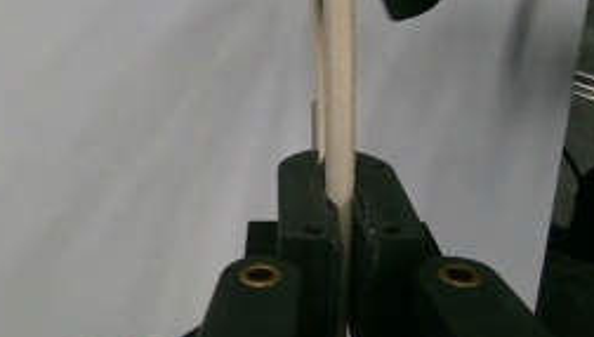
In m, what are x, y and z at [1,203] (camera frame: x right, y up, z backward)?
(-0.144, -0.017, -0.242)

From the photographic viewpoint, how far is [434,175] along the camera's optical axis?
0.27 metres

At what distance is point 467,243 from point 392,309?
0.18 m

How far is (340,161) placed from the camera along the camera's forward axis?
9.3 cm

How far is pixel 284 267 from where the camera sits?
7.4 centimetres

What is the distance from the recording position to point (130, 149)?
0.27 meters

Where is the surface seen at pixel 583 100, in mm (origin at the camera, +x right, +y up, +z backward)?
(673, 162, -1221)

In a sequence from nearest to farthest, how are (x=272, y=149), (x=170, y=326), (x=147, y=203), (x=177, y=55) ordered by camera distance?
1. (x=170, y=326)
2. (x=147, y=203)
3. (x=272, y=149)
4. (x=177, y=55)

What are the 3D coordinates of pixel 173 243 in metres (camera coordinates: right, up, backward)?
(-0.058, -0.035, -0.236)

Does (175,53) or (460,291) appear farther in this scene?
(175,53)

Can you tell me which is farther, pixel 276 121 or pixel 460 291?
pixel 276 121

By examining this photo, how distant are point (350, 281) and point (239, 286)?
28 mm

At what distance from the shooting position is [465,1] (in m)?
0.36

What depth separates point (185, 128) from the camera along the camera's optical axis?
27.7 cm

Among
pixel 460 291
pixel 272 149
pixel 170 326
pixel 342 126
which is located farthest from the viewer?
pixel 272 149

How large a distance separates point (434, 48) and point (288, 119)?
112 mm

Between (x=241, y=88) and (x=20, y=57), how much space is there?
0.14 metres

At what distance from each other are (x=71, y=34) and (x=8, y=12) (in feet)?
0.17

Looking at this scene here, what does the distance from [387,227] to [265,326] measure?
2.9cm

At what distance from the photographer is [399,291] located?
8.0 cm

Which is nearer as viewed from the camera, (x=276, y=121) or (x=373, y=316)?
(x=373, y=316)

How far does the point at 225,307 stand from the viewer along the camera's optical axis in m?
0.07

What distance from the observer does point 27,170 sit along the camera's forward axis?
254 mm
